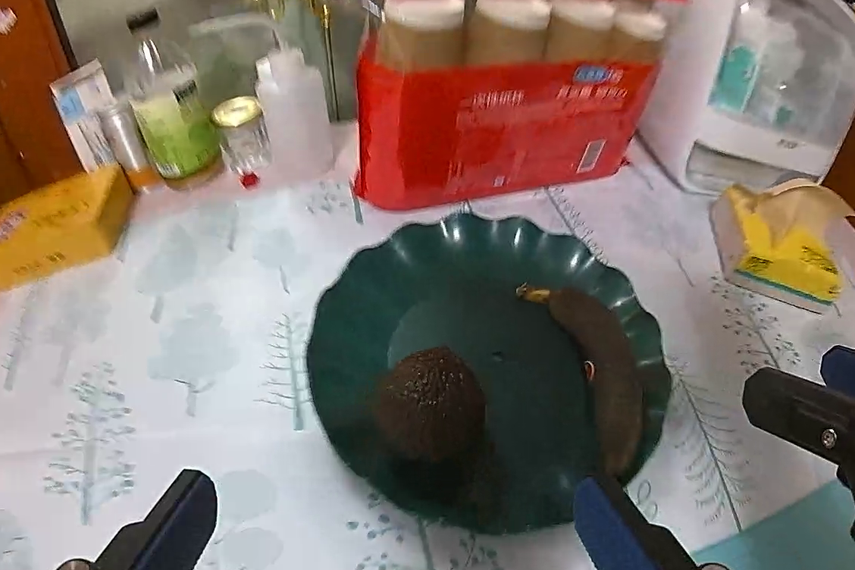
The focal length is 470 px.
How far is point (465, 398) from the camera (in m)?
0.238
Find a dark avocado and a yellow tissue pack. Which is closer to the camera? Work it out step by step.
Dark avocado: pixel (431, 404), depth ~ 23.3 cm
Yellow tissue pack: pixel (780, 245), depth ~ 29.9 cm
Comparison: 23.3 < 29.9
Answer: dark avocado
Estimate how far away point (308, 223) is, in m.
0.396
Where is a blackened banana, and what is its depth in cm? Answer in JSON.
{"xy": [606, 381], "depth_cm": 25.9}
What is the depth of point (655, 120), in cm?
40.7
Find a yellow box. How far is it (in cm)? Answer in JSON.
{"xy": [52, 230], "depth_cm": 35.6}
